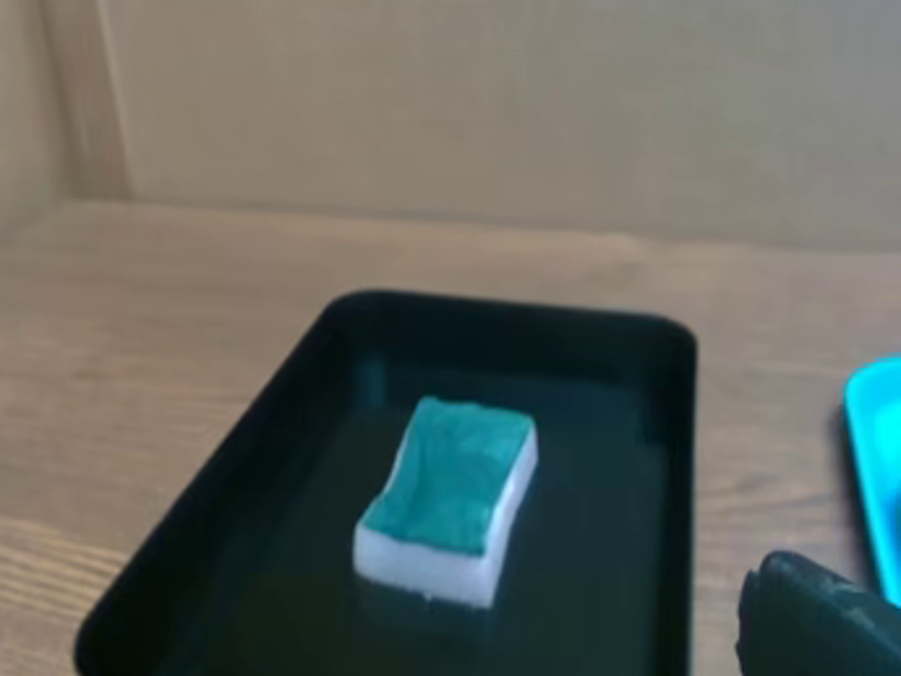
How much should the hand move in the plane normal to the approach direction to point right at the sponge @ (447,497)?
right by 1.8 in; down by 5.8 in
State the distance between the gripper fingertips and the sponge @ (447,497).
~9.8 in
